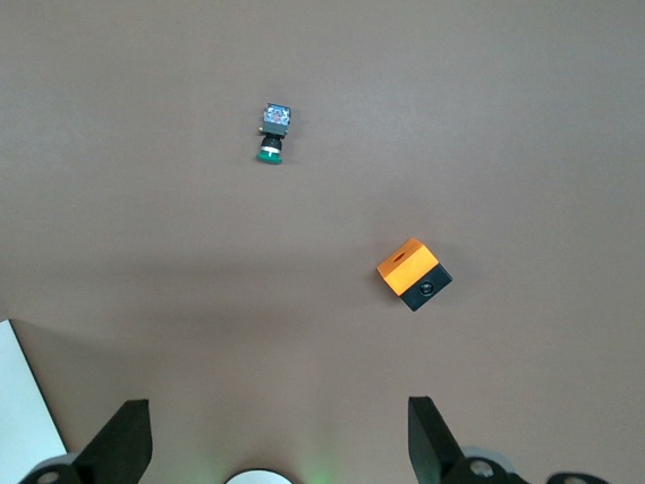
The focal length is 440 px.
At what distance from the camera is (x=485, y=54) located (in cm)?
62.9

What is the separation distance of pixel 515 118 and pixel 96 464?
2.208ft

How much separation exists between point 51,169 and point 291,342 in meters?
0.452

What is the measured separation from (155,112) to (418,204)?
0.411 metres

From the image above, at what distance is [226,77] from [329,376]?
19.01 inches

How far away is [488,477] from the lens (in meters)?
0.101

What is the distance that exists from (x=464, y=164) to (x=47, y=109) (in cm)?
62.2

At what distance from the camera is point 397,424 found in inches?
28.15

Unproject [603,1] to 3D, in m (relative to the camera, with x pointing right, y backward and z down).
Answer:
(0.390, -0.619, -0.334)

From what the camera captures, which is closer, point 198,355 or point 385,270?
point 385,270

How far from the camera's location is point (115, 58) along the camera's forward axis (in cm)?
62.3

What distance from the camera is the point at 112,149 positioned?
0.642 metres

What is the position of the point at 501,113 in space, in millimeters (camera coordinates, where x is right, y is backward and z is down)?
(259, -642, -186)

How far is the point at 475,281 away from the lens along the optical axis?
680mm

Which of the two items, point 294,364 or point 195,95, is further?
point 294,364

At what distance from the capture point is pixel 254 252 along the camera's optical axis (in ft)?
2.194

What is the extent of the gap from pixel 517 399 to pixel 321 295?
1.184 feet

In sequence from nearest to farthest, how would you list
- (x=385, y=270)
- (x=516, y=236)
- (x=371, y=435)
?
(x=385, y=270) < (x=516, y=236) < (x=371, y=435)

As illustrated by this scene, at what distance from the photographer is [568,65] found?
0.632 m

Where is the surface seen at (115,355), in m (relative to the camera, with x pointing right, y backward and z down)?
(-0.334, -0.690, 0.182)

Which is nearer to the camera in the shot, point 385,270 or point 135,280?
point 385,270

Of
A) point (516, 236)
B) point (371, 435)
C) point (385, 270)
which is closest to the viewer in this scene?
point (385, 270)

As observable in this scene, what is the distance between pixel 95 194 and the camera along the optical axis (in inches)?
25.66
